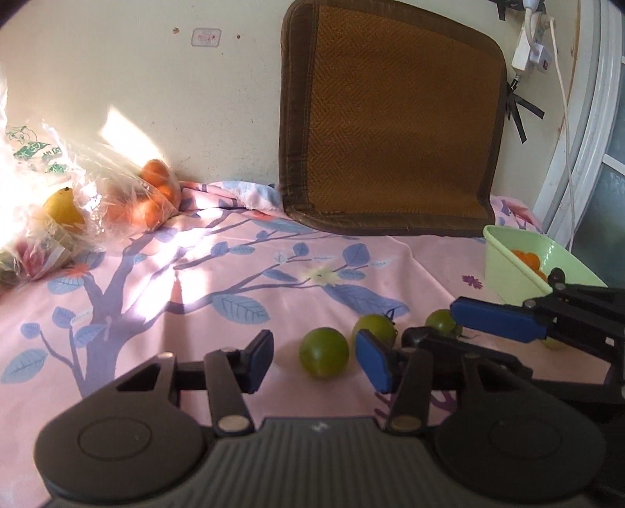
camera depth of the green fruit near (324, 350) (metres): 0.15
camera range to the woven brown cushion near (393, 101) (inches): 13
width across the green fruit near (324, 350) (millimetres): 27
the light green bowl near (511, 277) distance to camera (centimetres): 24
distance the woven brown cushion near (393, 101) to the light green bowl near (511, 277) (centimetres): 27
